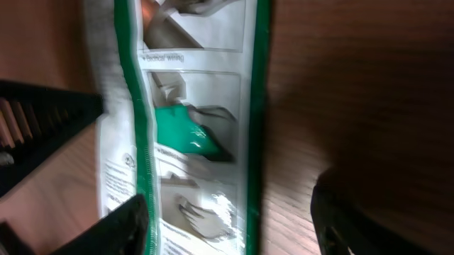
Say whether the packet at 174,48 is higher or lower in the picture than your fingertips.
higher
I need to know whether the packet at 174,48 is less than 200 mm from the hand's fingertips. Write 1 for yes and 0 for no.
1
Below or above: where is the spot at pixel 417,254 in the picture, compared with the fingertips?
below
